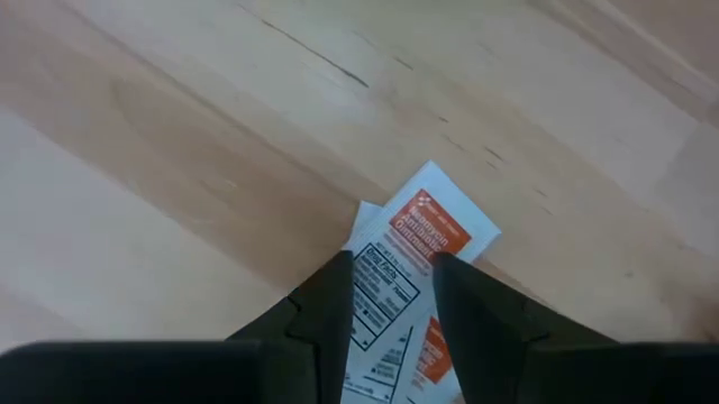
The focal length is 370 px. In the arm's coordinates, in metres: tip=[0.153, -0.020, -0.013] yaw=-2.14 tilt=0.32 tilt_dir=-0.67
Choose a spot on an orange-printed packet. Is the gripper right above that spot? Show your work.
Orange-printed packet: at (430, 222)
Spot straight below the gripper: (392, 257)
Error right in the image ≈ 0.013 m
Error up in the image ≈ 0.012 m
Image right, in the arm's axes = (cos(yaw), sin(yaw)) = (cos(-2.14), sin(-2.14)) = (-0.539, -0.842)
Image up, in the arm's axes = (-sin(yaw), cos(yaw)) = (0.842, -0.539)
Move = error right × image right + error up × image up = 0.013 × (-0.539, -0.842) + 0.012 × (0.842, -0.539) = (0.003, -0.017) m
Goal = tip + move = (0.153, -0.020) + (0.003, -0.017) = (0.156, -0.037) m
Distance to move = √(0.003² + (-0.017)²) = 0.017 m
Lined up (within 0.02 m)? 0.017 < 0.02, so yes
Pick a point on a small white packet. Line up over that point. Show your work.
Small white packet: at (428, 385)
Spot straight below the gripper: (392, 257)
Error right in the image ≈ 0.013 m
Error up in the image ≈ -0.042 m
Image right, in the arm's axes = (cos(yaw), sin(yaw)) = (cos(-2.14), sin(-2.14)) = (-0.539, -0.842)
Image up, in the arm's axes = (-sin(yaw), cos(yaw)) = (0.842, -0.539)
Move = error right × image right + error up × image up = 0.013 × (-0.539, -0.842) + (-0.042) × (0.842, -0.539) = (-0.042, 0.012) m
Goal = tip + move = (0.153, -0.020) + (-0.042, 0.012) = (0.111, -0.008) m
Distance to move = √((-0.042)² + 0.012²) = 0.044 m
Lined up before the move (within 0.02 m)? 0.044 ≥ 0.02, so no
